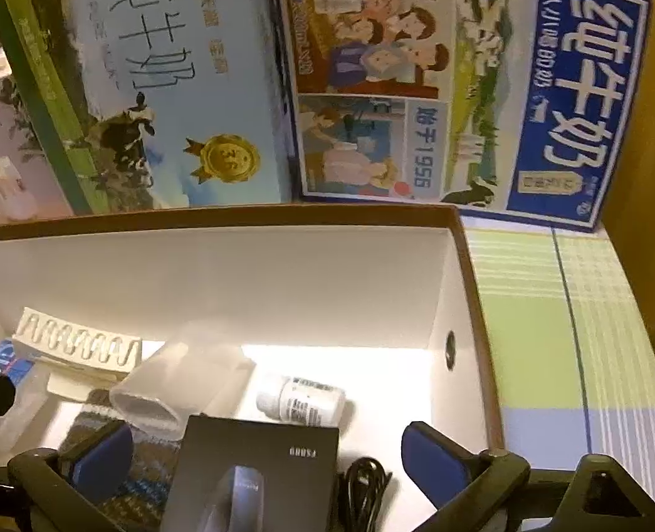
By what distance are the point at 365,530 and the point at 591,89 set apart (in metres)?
0.336

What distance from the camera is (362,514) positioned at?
21.0 centimetres

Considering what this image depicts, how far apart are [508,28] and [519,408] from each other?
0.842 feet

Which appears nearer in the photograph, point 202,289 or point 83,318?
point 202,289

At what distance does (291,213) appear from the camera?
0.230 metres

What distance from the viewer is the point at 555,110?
0.320 meters

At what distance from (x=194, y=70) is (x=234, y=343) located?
0.632ft

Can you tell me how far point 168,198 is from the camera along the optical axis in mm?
383

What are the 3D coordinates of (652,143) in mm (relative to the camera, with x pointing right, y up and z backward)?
(364, 143, -417)

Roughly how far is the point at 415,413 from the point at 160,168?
10.57 inches

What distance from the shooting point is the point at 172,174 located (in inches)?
14.34

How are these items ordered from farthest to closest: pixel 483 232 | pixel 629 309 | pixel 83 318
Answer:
pixel 483 232, pixel 629 309, pixel 83 318

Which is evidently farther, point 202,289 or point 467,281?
point 202,289

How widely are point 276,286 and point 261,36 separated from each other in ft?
0.552

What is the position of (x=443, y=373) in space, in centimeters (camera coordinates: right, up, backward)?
(6.4, -5.7, -24.4)

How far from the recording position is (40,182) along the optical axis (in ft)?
1.211

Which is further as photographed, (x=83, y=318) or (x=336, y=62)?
(x=336, y=62)

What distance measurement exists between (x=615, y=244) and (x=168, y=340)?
53.0 cm

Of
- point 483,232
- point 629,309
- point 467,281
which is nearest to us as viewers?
point 467,281

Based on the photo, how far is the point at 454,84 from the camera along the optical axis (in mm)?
325

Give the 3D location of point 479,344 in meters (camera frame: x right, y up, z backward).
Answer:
(0.060, -0.029, -0.174)

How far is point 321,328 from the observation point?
29.1 cm

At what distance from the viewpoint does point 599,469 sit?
7.5 centimetres
